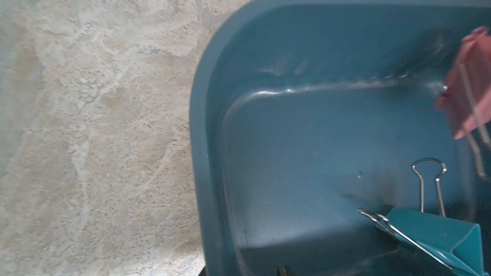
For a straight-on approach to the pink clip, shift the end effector 12.3 cm right and 8.6 cm up.
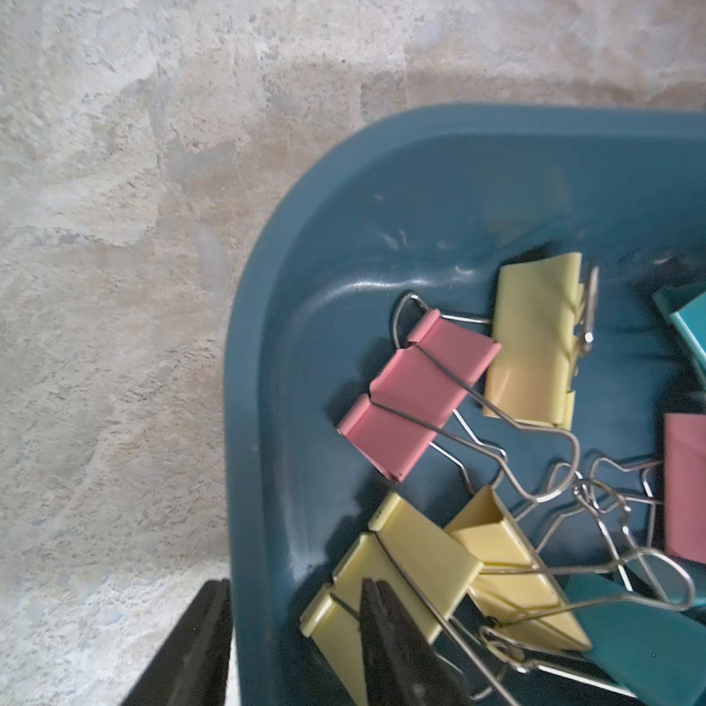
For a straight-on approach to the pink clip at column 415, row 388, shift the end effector 3.5 cm right and 2.2 cm up.
